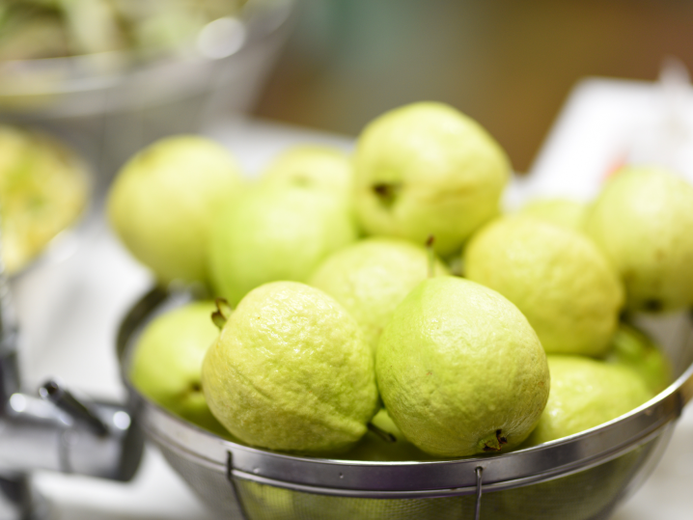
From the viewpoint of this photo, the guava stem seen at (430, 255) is 46cm away.
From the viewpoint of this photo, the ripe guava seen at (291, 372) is 41cm away.
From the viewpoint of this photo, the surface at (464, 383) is 39cm away.
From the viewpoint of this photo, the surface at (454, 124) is 51cm away.
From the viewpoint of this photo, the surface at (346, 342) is 42cm away.
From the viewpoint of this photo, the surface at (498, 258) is 47cm away.
